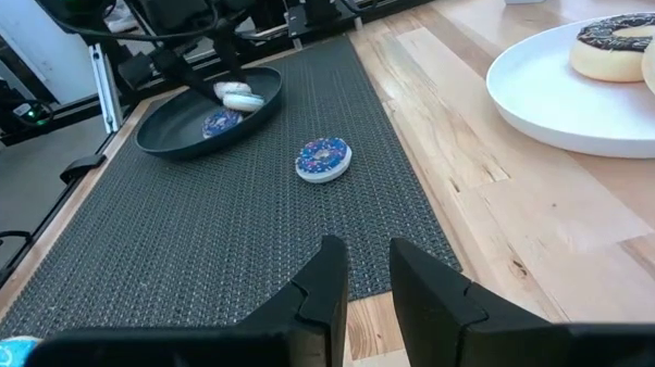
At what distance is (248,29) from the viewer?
2.165 feet

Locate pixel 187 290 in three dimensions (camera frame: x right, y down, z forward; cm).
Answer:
(-9.9, 7.6, 25.3)

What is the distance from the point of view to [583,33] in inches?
11.97

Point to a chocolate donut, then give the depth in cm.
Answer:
[609, 47], 27.4 cm

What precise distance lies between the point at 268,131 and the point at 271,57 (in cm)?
25.7

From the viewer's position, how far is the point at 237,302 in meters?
0.232

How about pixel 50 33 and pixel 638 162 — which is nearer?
pixel 638 162

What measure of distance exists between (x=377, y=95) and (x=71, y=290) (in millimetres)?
339

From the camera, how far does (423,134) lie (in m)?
0.314

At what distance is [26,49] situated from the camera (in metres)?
3.082

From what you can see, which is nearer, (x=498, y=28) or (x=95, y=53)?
(x=498, y=28)

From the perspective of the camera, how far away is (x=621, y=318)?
15.8 cm

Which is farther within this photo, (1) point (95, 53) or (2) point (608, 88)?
(1) point (95, 53)

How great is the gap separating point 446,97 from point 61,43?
3.844 m

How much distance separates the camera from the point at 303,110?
1.373ft

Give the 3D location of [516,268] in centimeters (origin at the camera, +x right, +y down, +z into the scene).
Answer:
(10.4, 4.7, 19.2)

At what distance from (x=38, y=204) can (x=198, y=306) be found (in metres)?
0.336

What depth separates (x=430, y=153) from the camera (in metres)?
0.291
